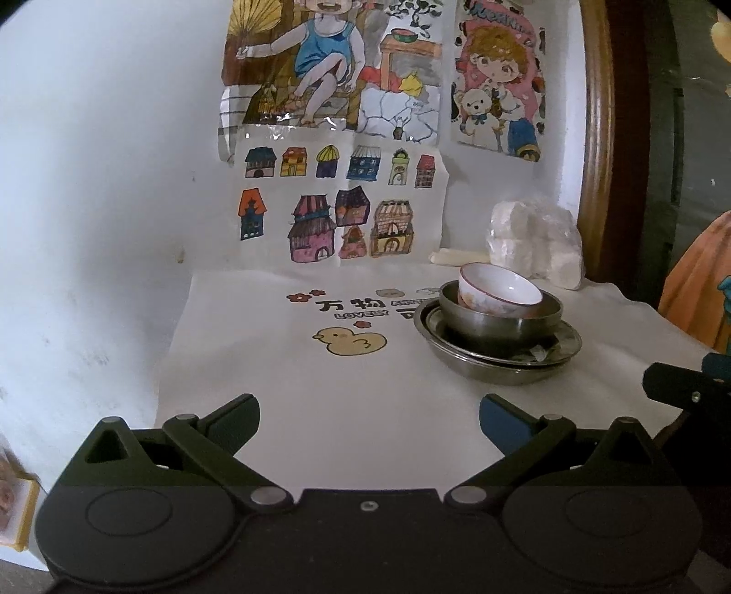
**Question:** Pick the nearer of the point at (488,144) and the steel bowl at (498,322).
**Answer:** The steel bowl at (498,322).

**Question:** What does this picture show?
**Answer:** A two-jawed gripper faces a table with a pale cover printed with a yellow chick, where a white bowl sits on stacked metal bowls near a plastic-wrapped white bundle, with colourful cartoon pictures on the wall behind.

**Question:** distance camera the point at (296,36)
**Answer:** 39.1cm.

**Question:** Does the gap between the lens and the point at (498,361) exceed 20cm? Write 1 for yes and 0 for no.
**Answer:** 1

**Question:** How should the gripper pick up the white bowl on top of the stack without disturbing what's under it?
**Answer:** Grip its rim gently and lift straight up

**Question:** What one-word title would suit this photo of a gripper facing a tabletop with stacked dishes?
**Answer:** Tableware

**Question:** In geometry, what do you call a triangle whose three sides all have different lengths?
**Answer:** A scalene triangle

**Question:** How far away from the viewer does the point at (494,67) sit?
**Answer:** 51.9cm.

